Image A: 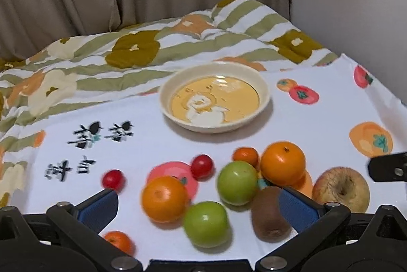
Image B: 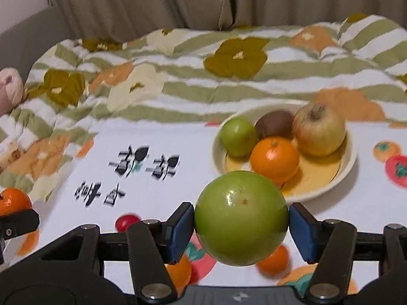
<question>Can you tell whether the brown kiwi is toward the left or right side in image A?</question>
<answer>Right.</answer>
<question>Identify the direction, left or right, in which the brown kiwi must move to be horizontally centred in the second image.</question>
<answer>Left.</answer>
